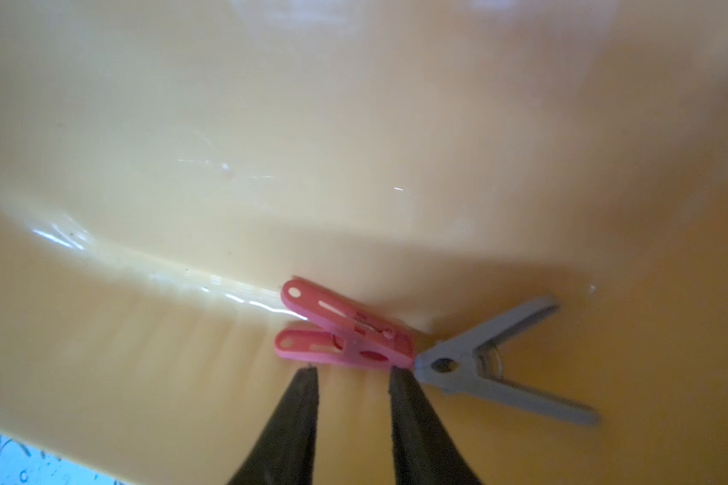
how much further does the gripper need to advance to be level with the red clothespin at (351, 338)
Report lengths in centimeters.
Roughly 2.3 cm ahead of the tips.
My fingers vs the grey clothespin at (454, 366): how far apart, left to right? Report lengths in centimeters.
4.0 cm right or so.
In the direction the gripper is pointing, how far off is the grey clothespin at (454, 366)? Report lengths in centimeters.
1.6 cm or so.
